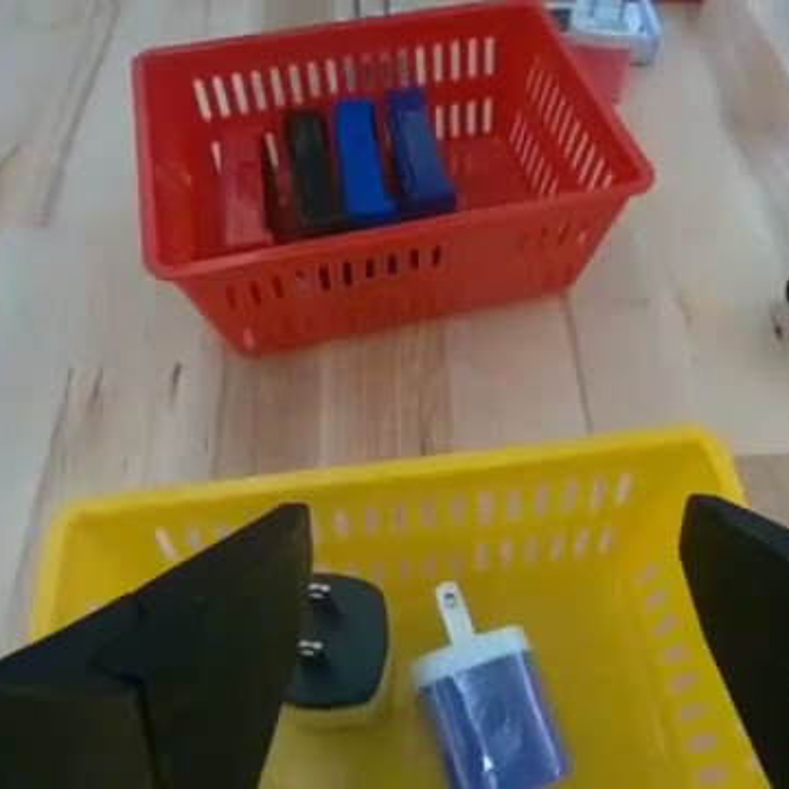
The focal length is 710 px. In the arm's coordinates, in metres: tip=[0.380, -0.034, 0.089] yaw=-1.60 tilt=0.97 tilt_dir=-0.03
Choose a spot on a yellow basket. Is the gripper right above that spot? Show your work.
Yellow basket: at (540, 522)
Where the gripper would land: (488, 651)
Gap right in the image ≈ 0.015 m
Gap up in the image ≈ 0.032 m
Image right, in the arm's axes = (cos(yaw), sin(yaw)) = (cos(-1.60), sin(-1.60)) = (-0.029, -1.000)
Image up, in the arm's axes = (-sin(yaw), cos(yaw)) = (1.000, -0.029)
Move = gap right × image right + gap up × image up = 0.015 × (-0.029, -1.000) + 0.032 × (1.000, -0.029) = (0.032, -0.016) m
New position = tip + move = (0.380, -0.034) + (0.032, -0.016) = (0.412, -0.050) m
Length of the move = √(0.032² + (-0.016)²) = 0.036 m
Lined up (within 0.02 m)? 0.036 ≥ 0.02, so no
